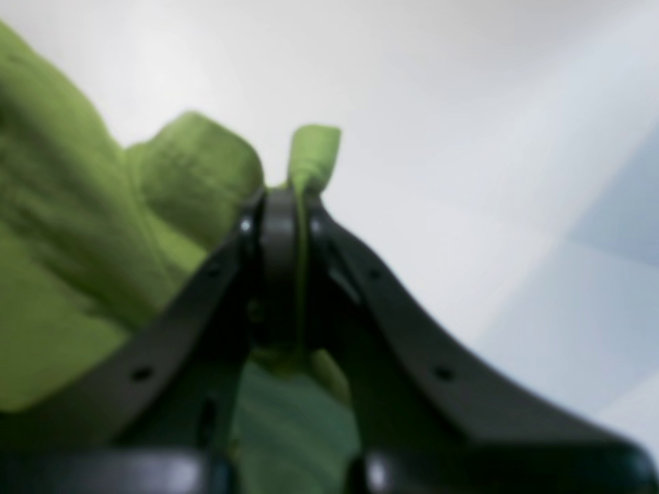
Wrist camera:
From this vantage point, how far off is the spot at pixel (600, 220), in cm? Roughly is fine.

30 centimetres

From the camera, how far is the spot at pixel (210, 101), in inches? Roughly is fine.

9 inches

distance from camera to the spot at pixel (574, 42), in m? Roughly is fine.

0.33 metres

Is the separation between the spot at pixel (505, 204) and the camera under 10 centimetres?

no

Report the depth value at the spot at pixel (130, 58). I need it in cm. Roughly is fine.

23 centimetres

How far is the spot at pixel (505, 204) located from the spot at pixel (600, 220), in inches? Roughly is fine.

3 inches

